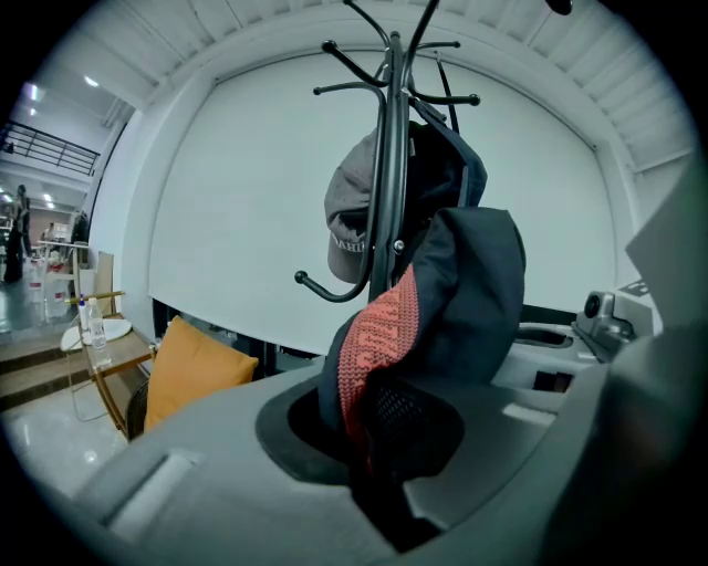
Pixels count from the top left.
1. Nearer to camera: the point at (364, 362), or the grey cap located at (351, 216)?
The point at (364, 362)
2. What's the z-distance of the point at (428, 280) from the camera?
9.5 cm
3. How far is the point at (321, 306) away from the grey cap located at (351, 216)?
41.1 cm
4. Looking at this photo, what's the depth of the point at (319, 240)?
57.6 cm
